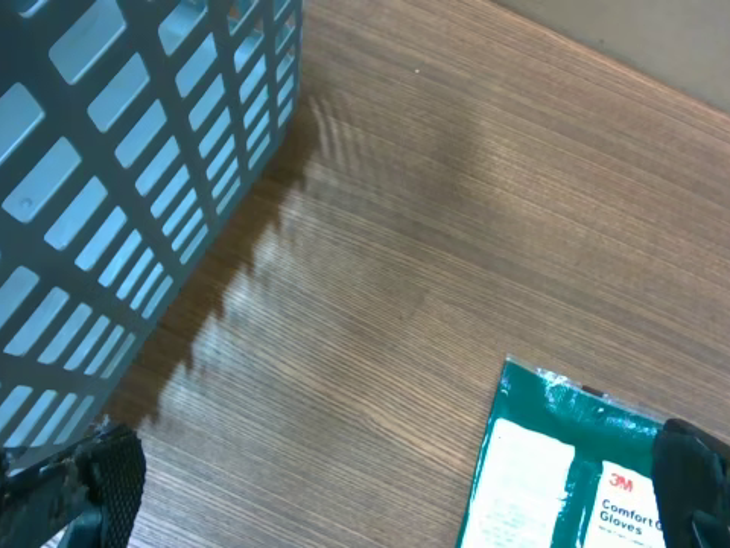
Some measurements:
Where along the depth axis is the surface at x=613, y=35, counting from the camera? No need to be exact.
about 42cm

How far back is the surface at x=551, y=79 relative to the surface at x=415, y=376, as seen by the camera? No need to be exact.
about 10cm

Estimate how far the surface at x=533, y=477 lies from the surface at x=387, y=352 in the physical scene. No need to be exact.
about 12cm

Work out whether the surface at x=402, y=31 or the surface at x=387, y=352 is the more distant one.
the surface at x=402, y=31

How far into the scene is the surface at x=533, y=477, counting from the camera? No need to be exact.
about 30cm

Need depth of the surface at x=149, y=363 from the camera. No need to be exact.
about 32cm

